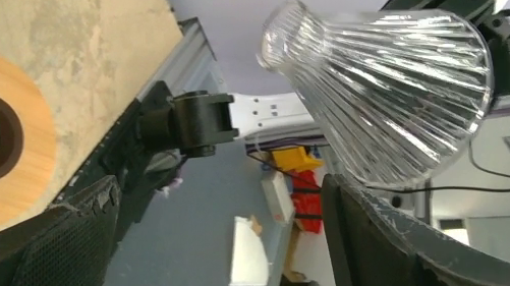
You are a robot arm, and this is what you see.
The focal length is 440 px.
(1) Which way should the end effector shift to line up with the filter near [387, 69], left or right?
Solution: Right
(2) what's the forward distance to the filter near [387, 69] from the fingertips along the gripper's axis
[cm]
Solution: 5.2 cm
